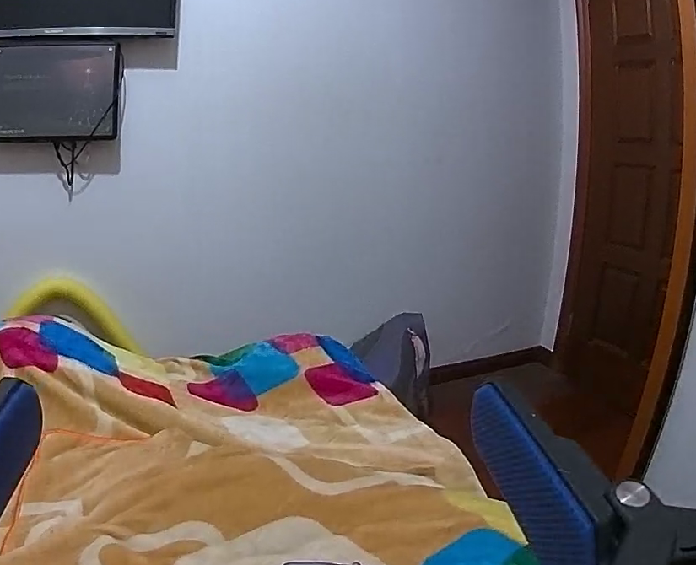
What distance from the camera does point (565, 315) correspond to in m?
2.27

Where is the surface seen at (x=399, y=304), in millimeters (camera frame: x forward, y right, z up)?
(1977, 197, -82)

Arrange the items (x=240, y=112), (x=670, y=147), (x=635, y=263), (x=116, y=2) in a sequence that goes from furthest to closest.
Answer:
(x=635, y=263), (x=670, y=147), (x=240, y=112), (x=116, y=2)

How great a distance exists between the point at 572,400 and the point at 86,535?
2062 mm

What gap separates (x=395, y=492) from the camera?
0.55m

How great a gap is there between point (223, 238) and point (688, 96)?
1.41 meters

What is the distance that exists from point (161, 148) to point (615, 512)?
61.69 inches

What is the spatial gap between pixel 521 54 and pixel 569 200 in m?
0.68

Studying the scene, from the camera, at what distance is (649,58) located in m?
1.67

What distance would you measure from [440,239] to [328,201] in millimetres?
505

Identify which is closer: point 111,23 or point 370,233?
point 111,23

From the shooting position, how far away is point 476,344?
2228 millimetres

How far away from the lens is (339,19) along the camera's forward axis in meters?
1.59

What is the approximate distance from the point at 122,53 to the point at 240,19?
0.38m

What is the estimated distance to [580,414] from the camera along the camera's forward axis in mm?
1944

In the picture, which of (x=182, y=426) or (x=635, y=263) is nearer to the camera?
(x=182, y=426)

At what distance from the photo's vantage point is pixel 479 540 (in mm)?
470

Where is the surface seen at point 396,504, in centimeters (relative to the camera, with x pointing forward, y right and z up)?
(53.0, 5.9, -24.1)

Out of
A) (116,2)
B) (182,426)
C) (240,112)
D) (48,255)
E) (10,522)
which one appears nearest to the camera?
(10,522)

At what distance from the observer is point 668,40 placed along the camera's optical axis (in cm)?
156.1

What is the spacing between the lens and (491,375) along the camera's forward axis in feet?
7.43

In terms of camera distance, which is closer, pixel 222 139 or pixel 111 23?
pixel 111 23

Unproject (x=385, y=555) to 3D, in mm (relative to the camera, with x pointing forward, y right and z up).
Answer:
(451, 45, -262)
